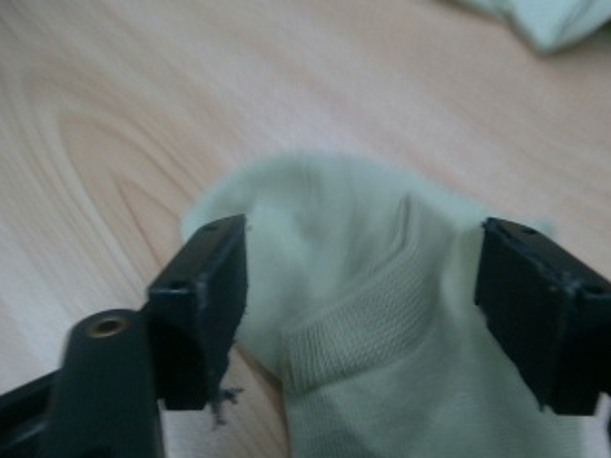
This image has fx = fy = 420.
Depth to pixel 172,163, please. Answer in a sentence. It's roughly 14.7cm from the lens.
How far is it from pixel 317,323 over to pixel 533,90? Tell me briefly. Estimated: 13.8cm.
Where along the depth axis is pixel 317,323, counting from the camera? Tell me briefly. 9.4cm or so.
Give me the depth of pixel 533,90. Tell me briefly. Roughly 16.4cm.
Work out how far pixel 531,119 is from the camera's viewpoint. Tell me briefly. Maybe 15.7cm.
